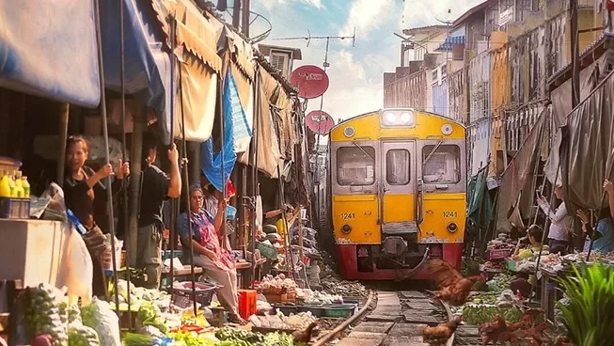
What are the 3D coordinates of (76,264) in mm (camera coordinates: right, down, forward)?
(-1847, 734, 7336)

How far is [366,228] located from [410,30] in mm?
34736

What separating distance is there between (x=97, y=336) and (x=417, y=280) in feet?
45.7

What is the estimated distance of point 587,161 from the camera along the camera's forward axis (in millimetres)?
11422

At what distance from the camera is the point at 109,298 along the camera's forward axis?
26.7ft

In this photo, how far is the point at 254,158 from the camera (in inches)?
558

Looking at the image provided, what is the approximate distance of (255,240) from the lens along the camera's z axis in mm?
14606

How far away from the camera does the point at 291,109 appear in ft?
74.4

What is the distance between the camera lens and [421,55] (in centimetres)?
5397

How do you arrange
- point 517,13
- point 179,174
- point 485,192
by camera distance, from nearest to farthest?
point 179,174 < point 485,192 < point 517,13

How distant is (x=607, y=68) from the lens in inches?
531

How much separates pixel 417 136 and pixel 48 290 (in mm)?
12977

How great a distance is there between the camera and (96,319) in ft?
23.0

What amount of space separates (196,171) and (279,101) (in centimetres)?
731

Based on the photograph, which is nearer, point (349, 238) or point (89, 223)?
point (89, 223)

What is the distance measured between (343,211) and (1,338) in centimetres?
1260

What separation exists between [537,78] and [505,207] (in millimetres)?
9745

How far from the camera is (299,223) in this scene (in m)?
19.7

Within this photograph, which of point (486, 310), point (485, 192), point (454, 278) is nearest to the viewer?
point (486, 310)

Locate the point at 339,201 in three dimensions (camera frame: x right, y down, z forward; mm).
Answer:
(653, 573, 18554)

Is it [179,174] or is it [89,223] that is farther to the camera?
[179,174]

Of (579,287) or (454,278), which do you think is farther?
(454,278)

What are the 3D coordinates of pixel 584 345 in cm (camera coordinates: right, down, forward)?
(203, 127, 689)
